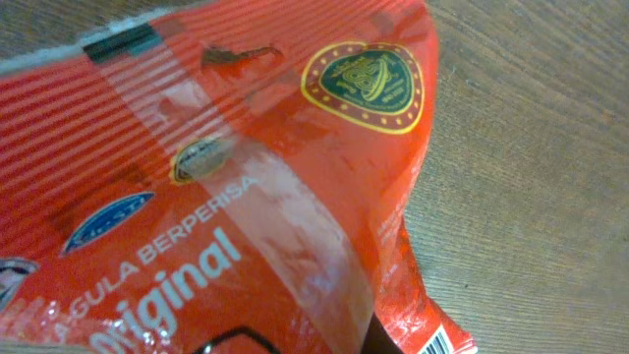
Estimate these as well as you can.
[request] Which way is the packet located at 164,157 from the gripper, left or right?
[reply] left
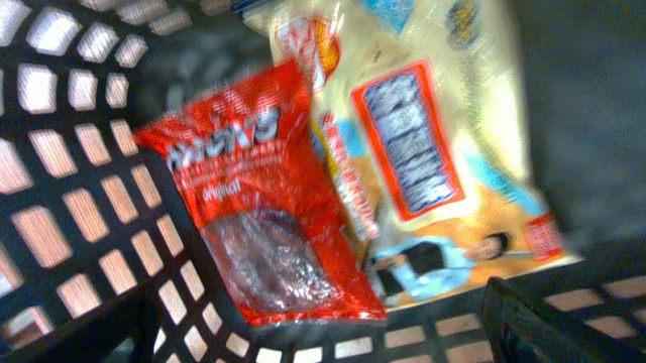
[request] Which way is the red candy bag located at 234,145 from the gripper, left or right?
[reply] left
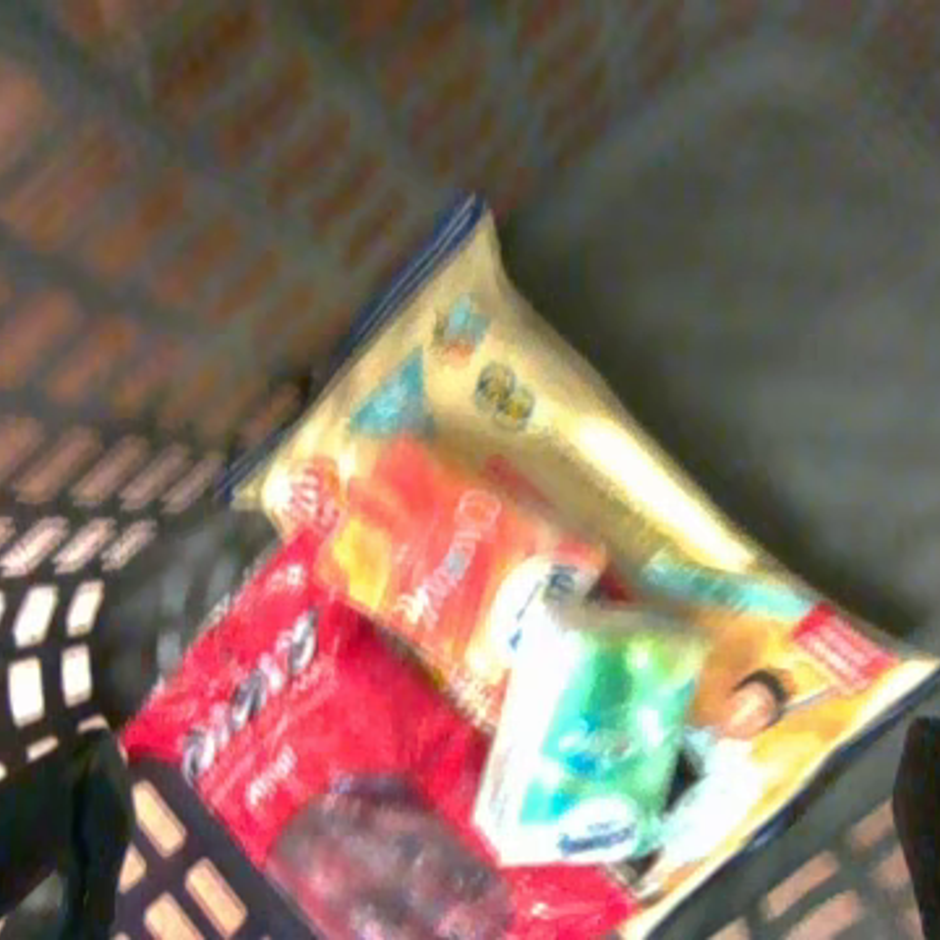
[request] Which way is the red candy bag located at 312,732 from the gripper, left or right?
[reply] left
